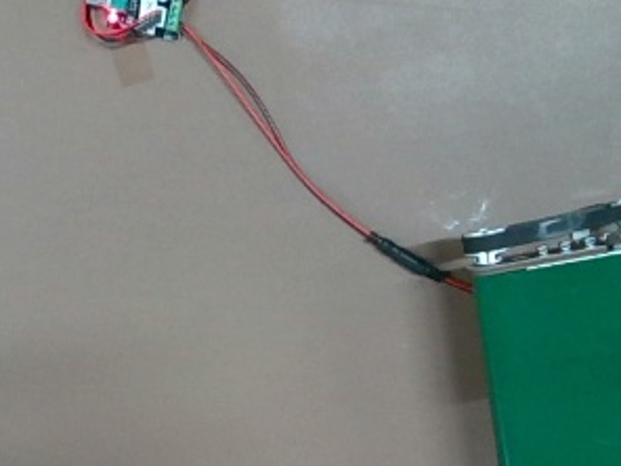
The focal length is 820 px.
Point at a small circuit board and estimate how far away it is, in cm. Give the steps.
Location: (145, 1)
Endpoints: (109, 0), (181, 15)
Span in the image = sqrt((181 - 109)**2 + (15 - 0)**2) = 74 px
Actual span ~ 4.9 cm
Depth = focal length * actual span / span in the image = 820 * 4.9 / 74 = 54.3 cm
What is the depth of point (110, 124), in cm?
56.2
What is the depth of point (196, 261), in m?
0.57
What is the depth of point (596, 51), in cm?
53.7
